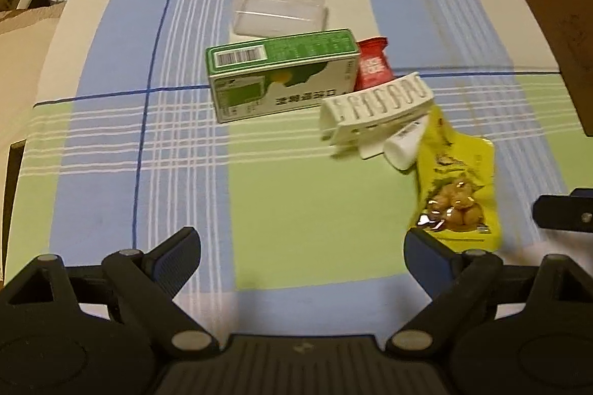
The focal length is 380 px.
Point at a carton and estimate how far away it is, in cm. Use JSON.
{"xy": [268, 75], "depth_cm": 27.1}
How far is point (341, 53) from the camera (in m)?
0.276
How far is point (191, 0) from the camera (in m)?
0.370
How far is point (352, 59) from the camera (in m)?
0.280
